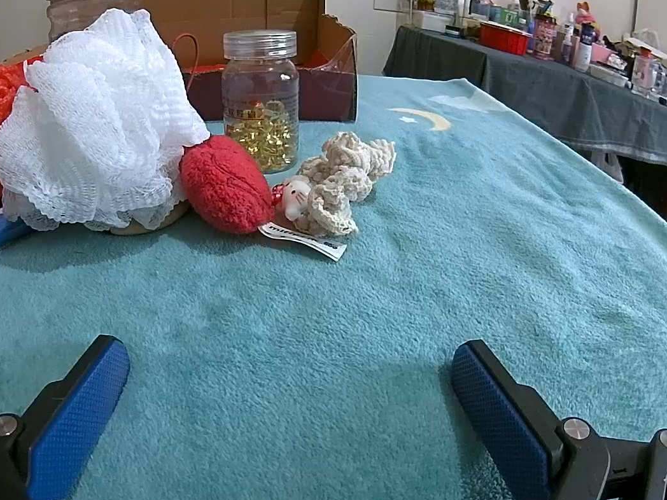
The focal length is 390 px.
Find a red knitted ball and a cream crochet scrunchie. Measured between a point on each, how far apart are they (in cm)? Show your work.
Red knitted ball: pixel (226, 186), depth ≈ 14.7 cm
Cream crochet scrunchie: pixel (342, 177), depth ≈ 15.4 cm
Difference in the image plane ≈ 4.5 cm
Depth difference = 15.4 - 14.7 = 0.7 cm
Total distance = √(difference in the image plane² + depth difference²) = √(4.5² + 0.7²) = 4.6 cm
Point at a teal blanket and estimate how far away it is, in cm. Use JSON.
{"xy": [289, 481], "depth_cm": 7.9}
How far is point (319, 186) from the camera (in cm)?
15.4
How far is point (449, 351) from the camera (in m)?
0.11
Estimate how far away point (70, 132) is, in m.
0.12
